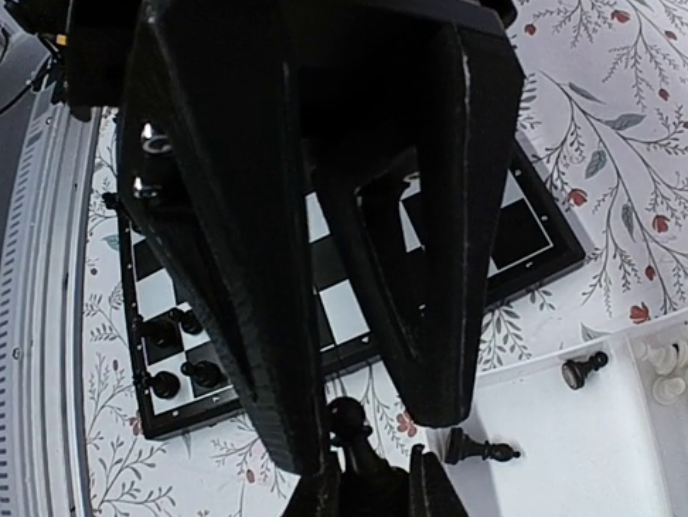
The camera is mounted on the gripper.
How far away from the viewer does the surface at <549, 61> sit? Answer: 11.6 inches.
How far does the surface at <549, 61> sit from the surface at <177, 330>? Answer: 12.2 inches.
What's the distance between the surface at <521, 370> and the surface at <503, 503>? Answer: 2.8 inches.
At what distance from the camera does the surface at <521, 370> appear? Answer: 9.2 inches.
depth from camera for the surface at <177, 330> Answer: 11.6 inches.
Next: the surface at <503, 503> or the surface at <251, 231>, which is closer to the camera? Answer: The surface at <251, 231>.
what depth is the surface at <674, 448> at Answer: 7.5 inches.
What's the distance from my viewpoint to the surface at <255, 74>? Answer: 2.5 inches.
